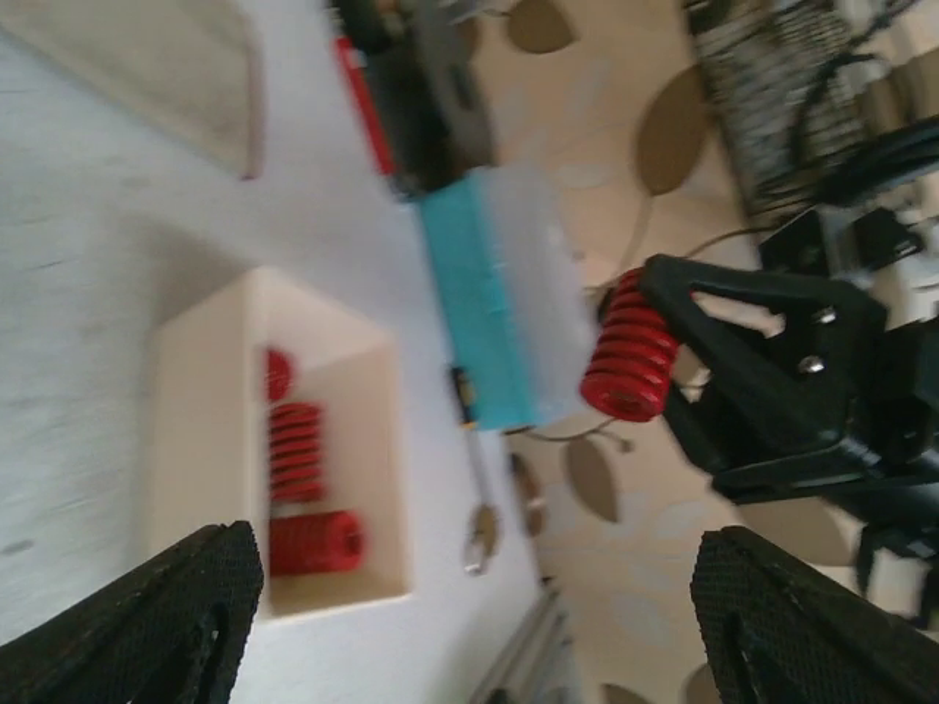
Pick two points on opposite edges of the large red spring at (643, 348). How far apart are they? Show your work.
Real size ≈ 2.4 cm
Endpoints: (600, 333), (673, 359)
Size in the image = √((673 − 600)² + (359 − 333)²) = 77 px
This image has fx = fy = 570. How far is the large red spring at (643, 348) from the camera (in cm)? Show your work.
Depth = focal length × real size / size in the image = 570 × 2.4 / 77 = 17.8 cm
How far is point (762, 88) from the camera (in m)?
0.515
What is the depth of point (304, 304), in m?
0.279
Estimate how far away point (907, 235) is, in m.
0.202
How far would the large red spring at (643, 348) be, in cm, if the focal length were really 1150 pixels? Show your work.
Depth = focal length × real size / size in the image = 1150 × 2.4 / 77 = 35.8 cm
